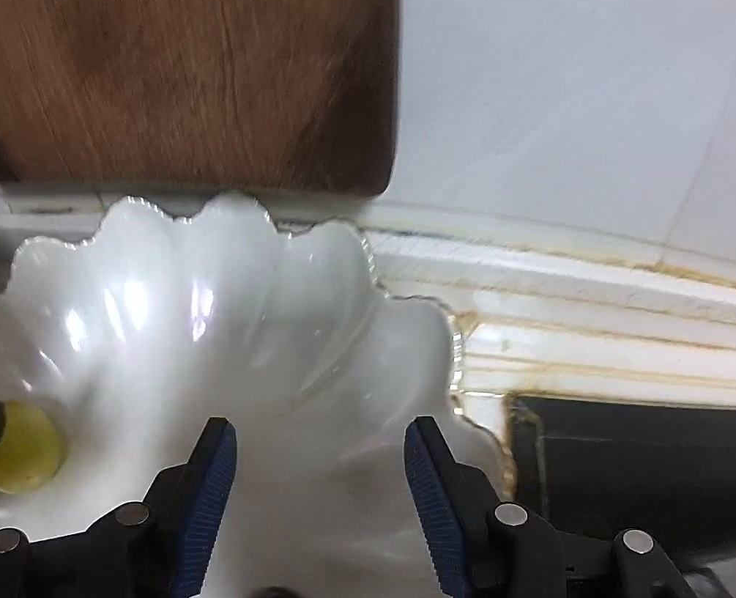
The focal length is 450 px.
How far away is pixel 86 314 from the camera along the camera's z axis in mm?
216

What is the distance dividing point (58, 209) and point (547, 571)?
1.101 feet

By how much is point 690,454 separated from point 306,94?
0.263 metres

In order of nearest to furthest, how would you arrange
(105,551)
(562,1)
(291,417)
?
(105,551) → (562,1) → (291,417)

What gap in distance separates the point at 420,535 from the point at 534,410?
9.6cm

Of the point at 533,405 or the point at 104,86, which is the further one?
the point at 533,405

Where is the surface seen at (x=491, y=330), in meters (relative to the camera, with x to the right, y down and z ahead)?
(0.071, 0.018, 0.253)

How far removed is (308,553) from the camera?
170mm

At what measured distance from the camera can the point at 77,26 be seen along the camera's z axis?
0.126 meters

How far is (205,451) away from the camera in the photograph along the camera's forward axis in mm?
95

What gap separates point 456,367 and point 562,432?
0.295ft

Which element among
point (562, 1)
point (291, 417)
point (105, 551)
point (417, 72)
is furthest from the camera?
point (291, 417)

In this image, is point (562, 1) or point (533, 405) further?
point (533, 405)

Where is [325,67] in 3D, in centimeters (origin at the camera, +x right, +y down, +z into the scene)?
(-1.3, -7.8, 13.7)

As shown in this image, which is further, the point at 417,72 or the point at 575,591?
the point at 417,72

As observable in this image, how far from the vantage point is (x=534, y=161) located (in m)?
0.192

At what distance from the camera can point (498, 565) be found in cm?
6.9

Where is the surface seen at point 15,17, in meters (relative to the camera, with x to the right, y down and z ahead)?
(-0.146, -0.123, 0.119)

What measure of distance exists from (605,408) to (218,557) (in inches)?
8.16

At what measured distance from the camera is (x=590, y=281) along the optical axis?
0.741 feet

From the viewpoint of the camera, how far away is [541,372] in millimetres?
235

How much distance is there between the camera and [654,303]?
0.747 ft

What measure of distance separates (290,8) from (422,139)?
3.52 inches
